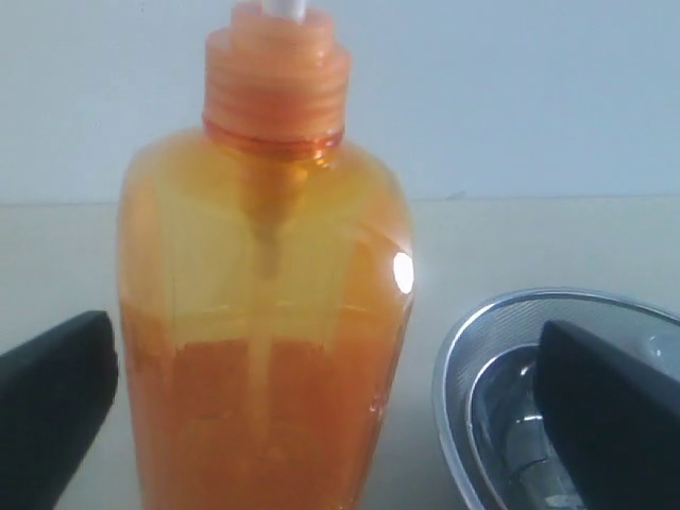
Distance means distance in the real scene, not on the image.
The spot at column 478, row 80 and the spot at column 669, row 65 are 20.9 cm apart.
The estimated depth of the spot at column 274, row 49 from the camera is 44.3 cm.
The estimated depth of the spot at column 478, row 80 from the camera is 49.9 cm.
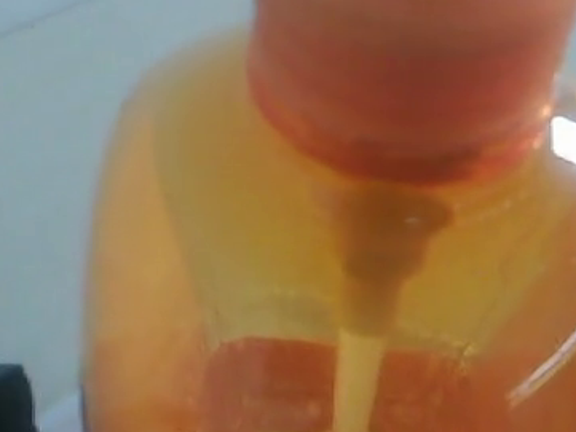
The spot at column 570, row 313 and the spot at column 85, row 107 are 26.5 cm apart.
The estimated depth of the spot at column 235, row 383 from the camera is 31.1 cm.
The estimated depth of the spot at column 481, row 40 from the camera is 46.4 cm.
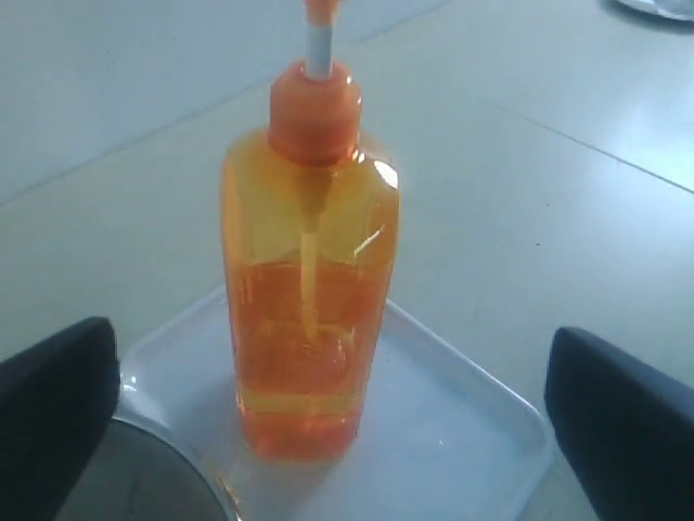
The spot at column 543, row 445 and the orange soap bottle @ column 309, row 316 are 20.7 cm apart.
The estimated depth of the spot at column 543, row 445 from the camera is 35.7 cm.
The estimated depth of the spot at column 162, row 254 from the camera is 46.4 cm.
